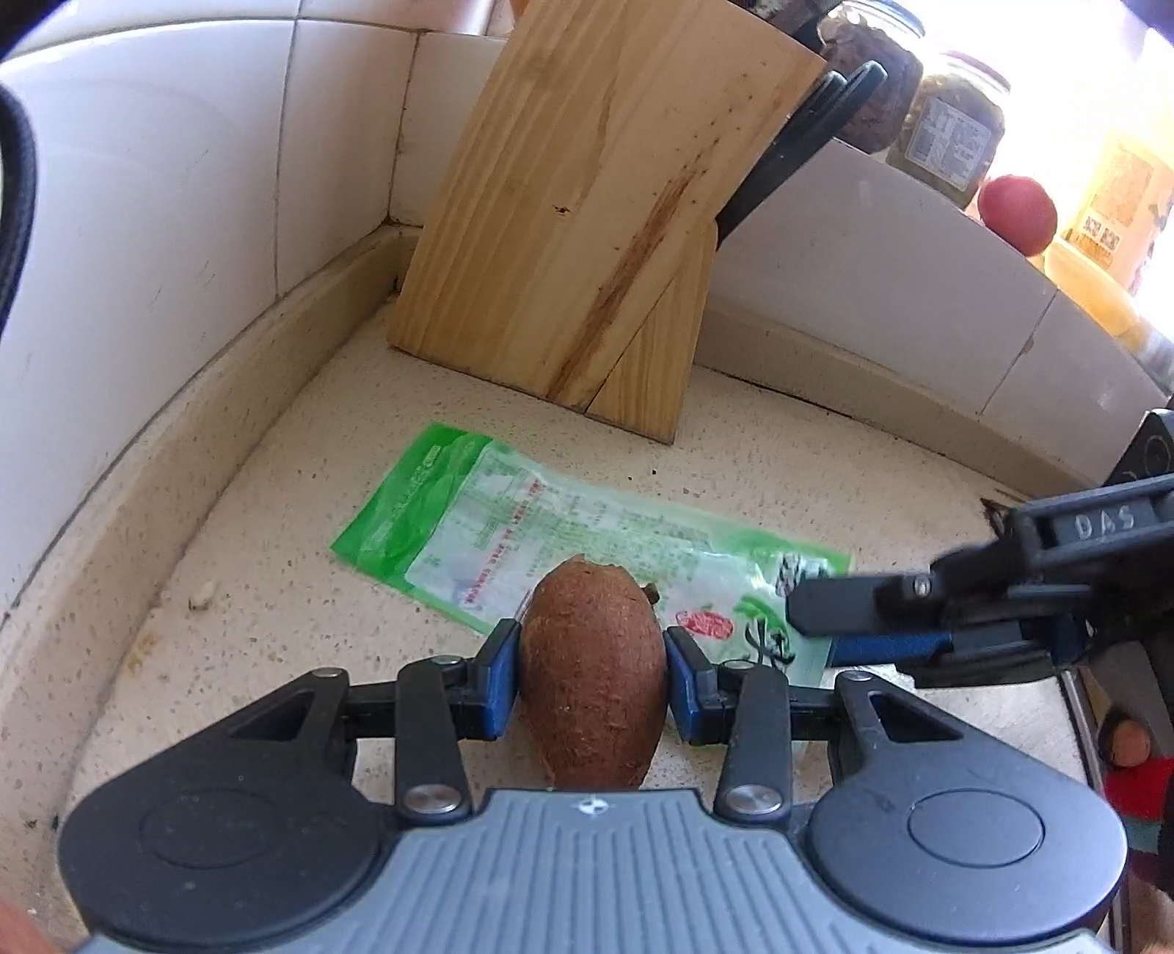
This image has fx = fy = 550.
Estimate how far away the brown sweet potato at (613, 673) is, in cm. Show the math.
True span: about 3.4 cm
Edge pixels: (518, 673), (667, 673)
Span in the image = 667 - 518 = 149 px
Depth = focal length * true span / span in the image = 550 * 3.4 / 149 = 12.6 cm
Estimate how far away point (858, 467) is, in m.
0.31
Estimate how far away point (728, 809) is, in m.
0.06
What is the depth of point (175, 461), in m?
0.14
